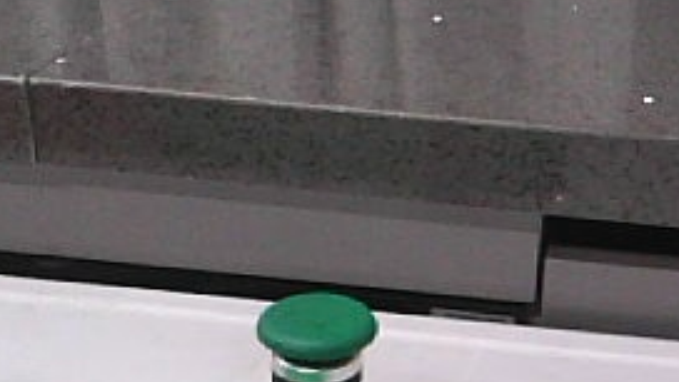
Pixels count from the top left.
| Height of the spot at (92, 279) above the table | 0.0 centimetres |
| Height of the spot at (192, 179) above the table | 5.9 centimetres |
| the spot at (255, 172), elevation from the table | 6.5 centimetres |
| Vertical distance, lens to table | 26.5 centimetres |
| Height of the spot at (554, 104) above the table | 9.6 centimetres |
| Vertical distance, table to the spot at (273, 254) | 2.0 centimetres |
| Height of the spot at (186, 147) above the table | 7.4 centimetres |
